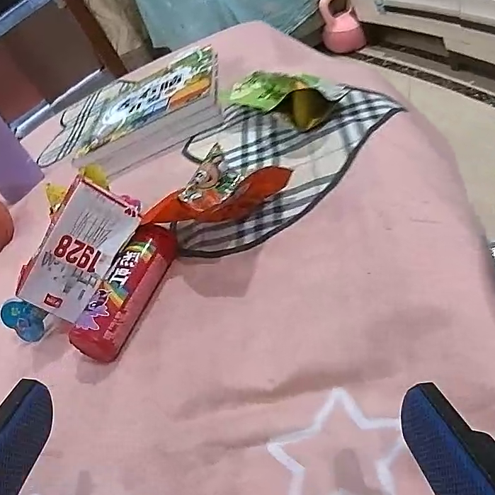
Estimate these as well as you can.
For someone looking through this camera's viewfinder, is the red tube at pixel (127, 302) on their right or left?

left

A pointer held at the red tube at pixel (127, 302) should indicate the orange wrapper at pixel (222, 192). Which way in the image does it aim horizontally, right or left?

right

